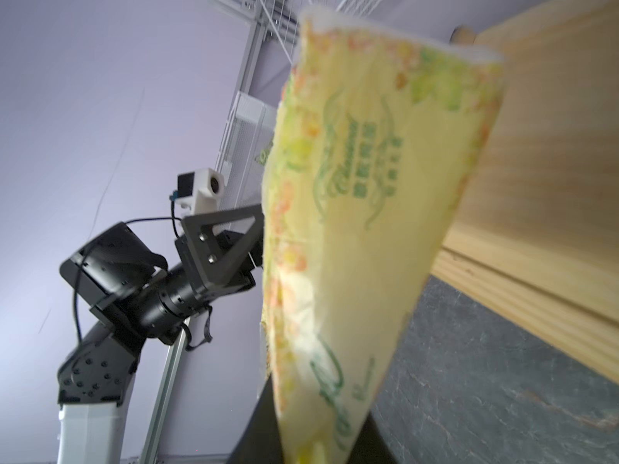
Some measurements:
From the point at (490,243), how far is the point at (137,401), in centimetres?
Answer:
roughly 75.9 cm
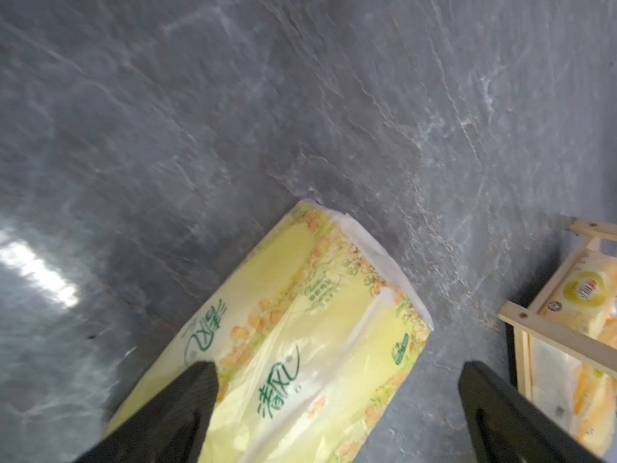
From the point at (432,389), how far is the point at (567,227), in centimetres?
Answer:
roughly 26.1 cm
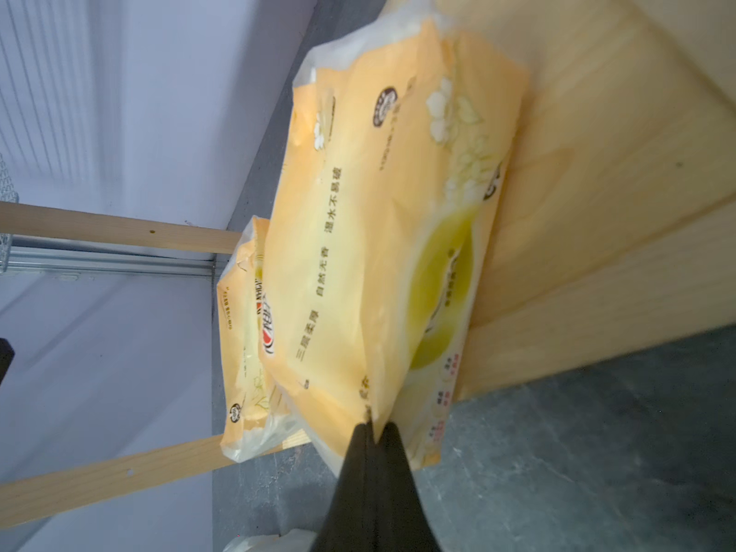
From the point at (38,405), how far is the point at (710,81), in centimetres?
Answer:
roughly 78.4 cm
